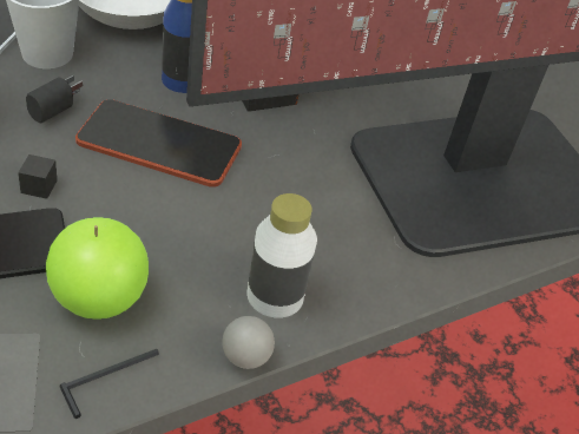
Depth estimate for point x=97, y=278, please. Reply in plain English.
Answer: Looks like 62.4 cm.
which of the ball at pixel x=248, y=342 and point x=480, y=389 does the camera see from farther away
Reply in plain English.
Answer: The farther one is point x=480, y=389.
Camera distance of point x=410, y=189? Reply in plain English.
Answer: It's 81.4 cm away.
